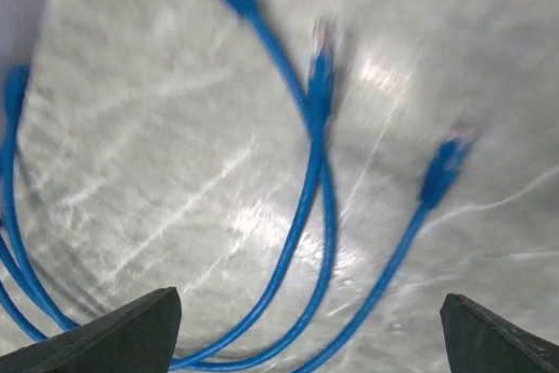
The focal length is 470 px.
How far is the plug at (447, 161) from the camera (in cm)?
22.2
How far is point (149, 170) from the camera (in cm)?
26.3
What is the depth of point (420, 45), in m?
0.213
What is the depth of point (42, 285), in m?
0.291
